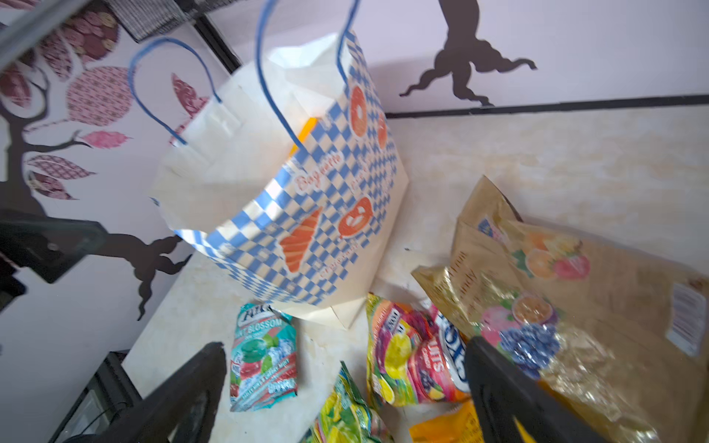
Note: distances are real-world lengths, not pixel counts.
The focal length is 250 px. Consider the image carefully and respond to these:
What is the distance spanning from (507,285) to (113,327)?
32.12 inches

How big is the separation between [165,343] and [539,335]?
653mm

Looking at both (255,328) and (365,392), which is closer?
(365,392)

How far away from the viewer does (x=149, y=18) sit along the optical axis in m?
0.536

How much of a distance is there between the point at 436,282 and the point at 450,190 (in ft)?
0.683

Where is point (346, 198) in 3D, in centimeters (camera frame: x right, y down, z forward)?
(0.2, -1.1, 26.2)

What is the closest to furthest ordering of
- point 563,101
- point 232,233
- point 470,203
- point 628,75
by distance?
point 232,233
point 470,203
point 628,75
point 563,101

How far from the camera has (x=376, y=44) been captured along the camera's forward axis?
0.519 meters

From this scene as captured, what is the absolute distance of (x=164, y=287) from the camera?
0.671m

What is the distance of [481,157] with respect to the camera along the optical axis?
438mm

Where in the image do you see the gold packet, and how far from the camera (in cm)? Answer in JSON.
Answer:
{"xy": [594, 306], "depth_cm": 23.1}

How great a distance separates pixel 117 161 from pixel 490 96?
0.810m

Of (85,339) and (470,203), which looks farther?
(85,339)

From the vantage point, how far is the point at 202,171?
1.172ft

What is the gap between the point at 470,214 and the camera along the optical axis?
319mm

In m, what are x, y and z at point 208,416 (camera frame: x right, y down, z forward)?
(-0.046, 0.065, 0.084)

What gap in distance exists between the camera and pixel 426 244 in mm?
401

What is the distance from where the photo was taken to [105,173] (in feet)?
1.782
